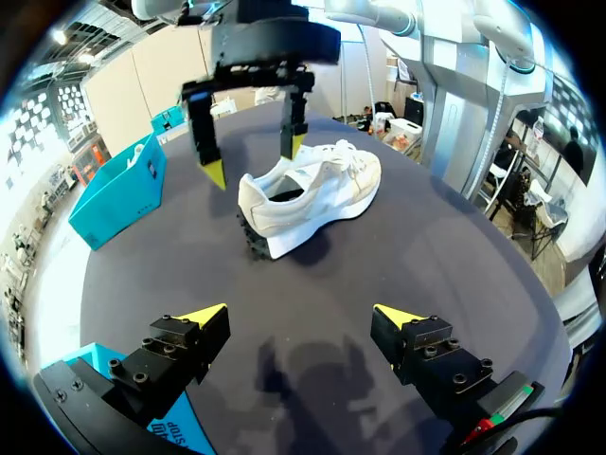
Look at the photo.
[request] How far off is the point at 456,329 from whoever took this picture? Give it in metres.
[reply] The camera is 0.192 metres from the point at 456,329.
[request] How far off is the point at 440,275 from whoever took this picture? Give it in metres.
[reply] The camera is 0.251 metres from the point at 440,275.
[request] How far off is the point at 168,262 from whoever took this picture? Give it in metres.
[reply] The camera is 0.314 metres from the point at 168,262.
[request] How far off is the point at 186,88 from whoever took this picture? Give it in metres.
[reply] The camera is 0.109 metres from the point at 186,88.
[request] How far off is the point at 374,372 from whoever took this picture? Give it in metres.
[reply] The camera is 0.183 metres from the point at 374,372.
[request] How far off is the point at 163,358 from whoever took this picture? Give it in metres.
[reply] The camera is 0.048 metres from the point at 163,358.
